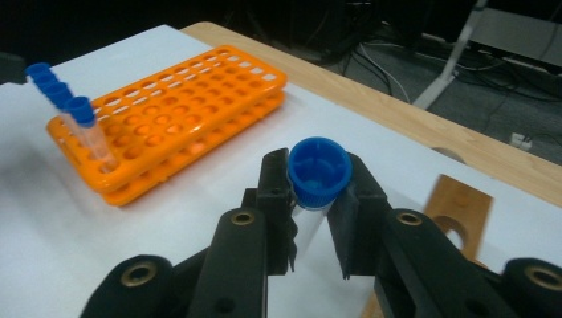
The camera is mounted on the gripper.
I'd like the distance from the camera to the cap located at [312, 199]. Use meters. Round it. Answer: 0.09 meters
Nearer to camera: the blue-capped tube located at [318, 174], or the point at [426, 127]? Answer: The blue-capped tube located at [318, 174]
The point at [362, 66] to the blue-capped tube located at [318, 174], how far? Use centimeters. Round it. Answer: 175 centimeters
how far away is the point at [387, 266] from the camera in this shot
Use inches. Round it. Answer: 3 inches
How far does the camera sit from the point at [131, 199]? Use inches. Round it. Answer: 11 inches
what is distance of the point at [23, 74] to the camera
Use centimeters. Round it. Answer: 26 centimeters
